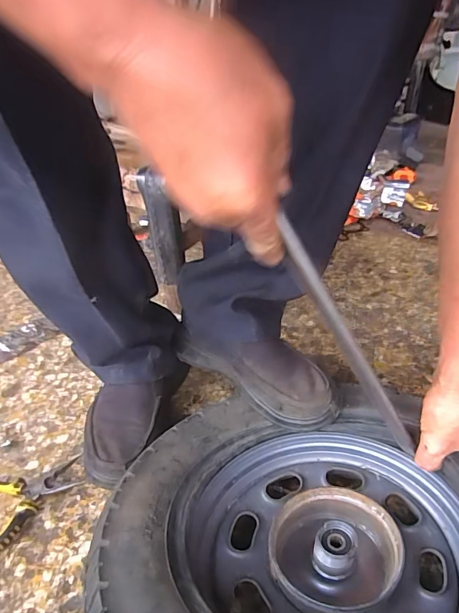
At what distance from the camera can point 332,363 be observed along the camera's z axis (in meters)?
0.632

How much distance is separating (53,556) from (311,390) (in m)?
0.332

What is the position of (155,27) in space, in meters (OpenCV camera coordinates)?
(-0.027, -0.111, 0.214)

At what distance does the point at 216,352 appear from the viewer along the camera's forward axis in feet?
1.623

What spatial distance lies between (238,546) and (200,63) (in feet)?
1.142

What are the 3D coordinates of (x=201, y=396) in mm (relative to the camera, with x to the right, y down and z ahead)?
(-38, 141, 595)

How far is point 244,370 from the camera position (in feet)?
1.502

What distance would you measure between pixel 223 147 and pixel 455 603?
14.95 inches

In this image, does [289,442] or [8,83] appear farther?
[289,442]

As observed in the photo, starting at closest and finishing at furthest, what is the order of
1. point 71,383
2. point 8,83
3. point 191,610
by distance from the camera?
point 191,610 < point 8,83 < point 71,383

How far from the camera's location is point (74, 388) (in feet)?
2.062

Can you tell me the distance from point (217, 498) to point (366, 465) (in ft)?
0.570

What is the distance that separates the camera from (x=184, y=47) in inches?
8.51

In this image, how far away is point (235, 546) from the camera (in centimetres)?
33.6

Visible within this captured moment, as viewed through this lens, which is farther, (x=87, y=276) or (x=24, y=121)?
(x=87, y=276)

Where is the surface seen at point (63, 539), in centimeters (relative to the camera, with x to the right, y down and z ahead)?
(-18.2, 26.1, 42.5)

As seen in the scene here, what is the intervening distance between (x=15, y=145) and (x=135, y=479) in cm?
26.8

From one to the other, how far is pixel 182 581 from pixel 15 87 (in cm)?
36.4

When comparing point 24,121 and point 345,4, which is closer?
point 345,4

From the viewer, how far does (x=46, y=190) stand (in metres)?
0.365

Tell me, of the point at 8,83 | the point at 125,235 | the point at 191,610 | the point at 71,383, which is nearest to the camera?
the point at 191,610

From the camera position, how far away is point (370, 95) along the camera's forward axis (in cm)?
31.7

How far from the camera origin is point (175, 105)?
223 mm
